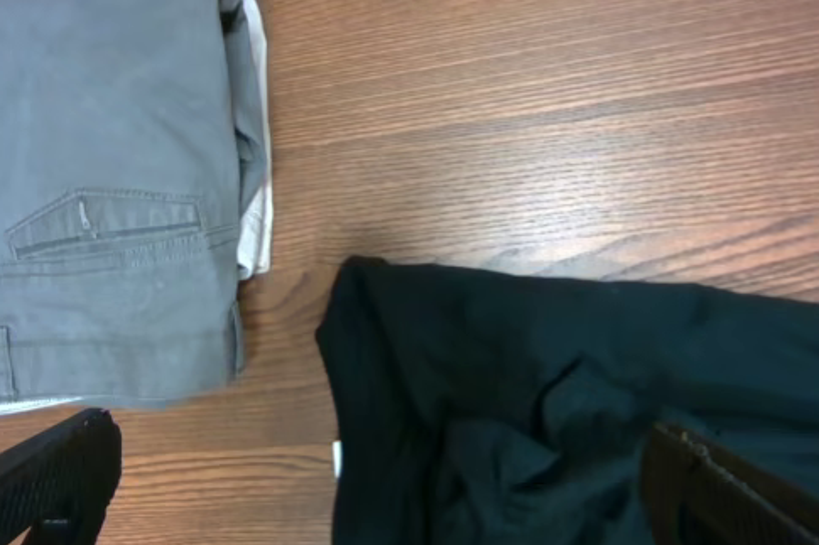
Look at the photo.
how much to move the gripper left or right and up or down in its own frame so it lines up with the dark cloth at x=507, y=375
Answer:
Right: 82 mm, down: 165 mm.
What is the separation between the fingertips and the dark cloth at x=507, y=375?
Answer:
287 mm.
